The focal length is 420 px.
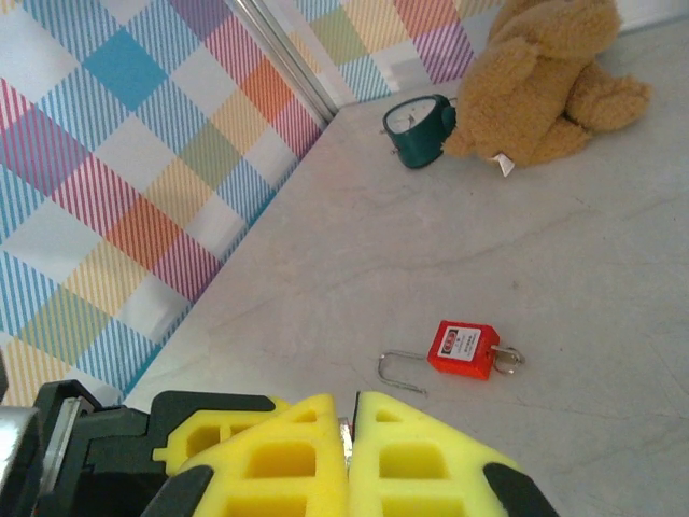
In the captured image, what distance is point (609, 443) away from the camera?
0.254 metres

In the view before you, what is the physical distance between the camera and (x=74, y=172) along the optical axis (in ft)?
1.958

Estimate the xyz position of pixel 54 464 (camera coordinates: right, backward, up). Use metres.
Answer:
(-0.083, -0.122, -0.060)

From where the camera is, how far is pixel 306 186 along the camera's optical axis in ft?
2.341

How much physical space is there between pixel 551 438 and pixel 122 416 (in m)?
0.259

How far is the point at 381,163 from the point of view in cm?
61.8

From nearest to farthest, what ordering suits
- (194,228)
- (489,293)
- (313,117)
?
(489,293)
(194,228)
(313,117)

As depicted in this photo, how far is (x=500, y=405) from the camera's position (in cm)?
30.5

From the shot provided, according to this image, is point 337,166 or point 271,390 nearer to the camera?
point 271,390

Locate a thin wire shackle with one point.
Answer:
[403,385]

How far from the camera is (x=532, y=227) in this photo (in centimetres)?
38.8

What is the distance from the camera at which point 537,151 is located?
1.376 ft

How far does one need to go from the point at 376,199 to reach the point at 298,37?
1.318 ft

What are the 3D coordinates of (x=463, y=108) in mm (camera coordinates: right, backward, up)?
(122, -416, 150)

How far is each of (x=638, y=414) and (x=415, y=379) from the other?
6.21 inches

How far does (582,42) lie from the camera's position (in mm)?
344

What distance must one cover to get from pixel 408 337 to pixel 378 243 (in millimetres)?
146

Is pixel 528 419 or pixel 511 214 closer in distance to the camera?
pixel 528 419
